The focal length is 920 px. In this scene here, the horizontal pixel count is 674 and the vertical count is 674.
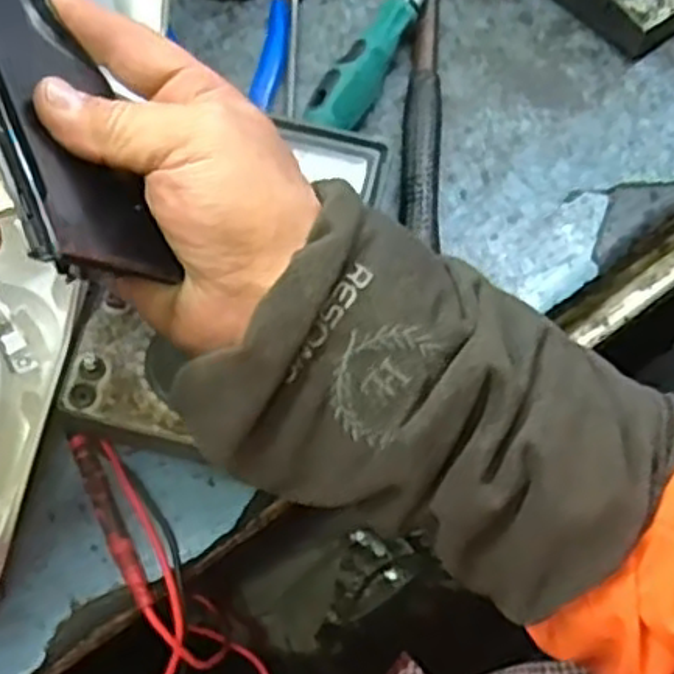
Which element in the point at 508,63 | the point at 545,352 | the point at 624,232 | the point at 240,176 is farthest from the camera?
the point at 508,63

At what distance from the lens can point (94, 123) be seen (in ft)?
1.059

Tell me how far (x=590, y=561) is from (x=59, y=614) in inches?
8.61

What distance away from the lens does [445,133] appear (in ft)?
1.720

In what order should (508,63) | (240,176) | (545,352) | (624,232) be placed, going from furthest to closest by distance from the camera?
(508,63) → (624,232) → (545,352) → (240,176)

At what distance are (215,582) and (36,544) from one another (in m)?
0.666

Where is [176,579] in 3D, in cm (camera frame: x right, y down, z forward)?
(-6.9, 10.5, 39.3)

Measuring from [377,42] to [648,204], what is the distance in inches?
6.88

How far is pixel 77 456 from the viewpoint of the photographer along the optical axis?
16.28 inches

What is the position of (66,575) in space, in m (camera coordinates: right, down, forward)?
(-0.117, 0.103, 0.392)

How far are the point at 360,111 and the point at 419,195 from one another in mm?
62

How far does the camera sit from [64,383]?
0.391m

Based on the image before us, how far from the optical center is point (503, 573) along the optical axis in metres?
0.361

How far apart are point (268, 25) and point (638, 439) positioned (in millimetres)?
338

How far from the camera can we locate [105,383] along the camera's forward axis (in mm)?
396

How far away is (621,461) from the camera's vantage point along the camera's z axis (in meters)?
0.333

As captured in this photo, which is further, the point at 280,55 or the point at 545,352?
the point at 280,55

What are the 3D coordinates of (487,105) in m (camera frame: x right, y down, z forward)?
(0.088, -0.135, 0.540)

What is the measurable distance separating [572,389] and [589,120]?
25.2cm

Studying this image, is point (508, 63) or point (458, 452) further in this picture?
point (508, 63)

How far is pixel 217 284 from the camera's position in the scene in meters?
0.326

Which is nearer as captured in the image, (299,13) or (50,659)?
(50,659)

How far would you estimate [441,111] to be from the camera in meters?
0.520
